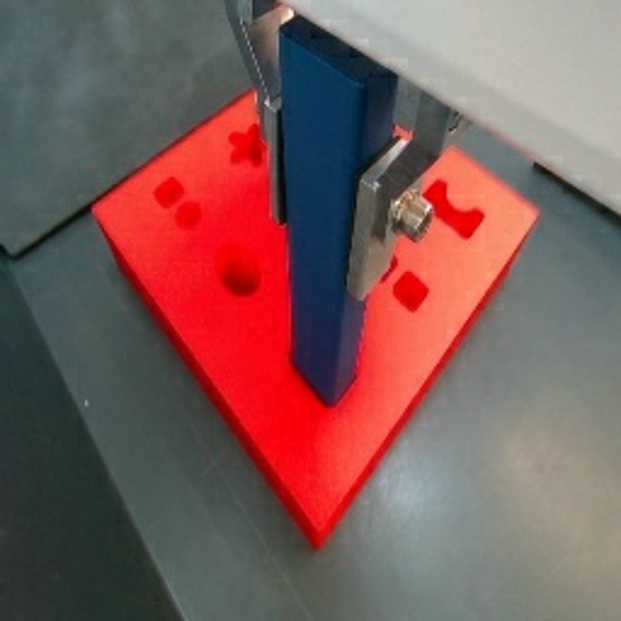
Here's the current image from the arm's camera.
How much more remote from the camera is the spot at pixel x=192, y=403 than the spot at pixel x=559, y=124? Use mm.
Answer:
199
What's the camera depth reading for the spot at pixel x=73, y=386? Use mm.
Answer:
265
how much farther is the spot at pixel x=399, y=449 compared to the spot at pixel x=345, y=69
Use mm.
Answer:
148
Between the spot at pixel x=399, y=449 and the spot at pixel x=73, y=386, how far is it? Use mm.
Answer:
226
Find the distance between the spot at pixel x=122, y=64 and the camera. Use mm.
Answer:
335
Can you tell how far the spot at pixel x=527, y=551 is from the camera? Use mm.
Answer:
222
